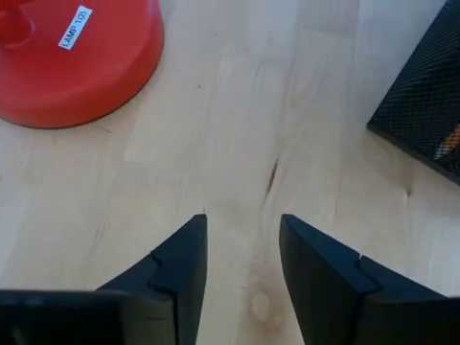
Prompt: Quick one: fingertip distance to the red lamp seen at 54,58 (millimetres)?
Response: 164 mm

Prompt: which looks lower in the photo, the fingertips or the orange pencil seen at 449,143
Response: The fingertips

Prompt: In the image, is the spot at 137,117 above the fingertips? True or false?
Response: True

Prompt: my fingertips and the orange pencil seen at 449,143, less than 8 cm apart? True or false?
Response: False

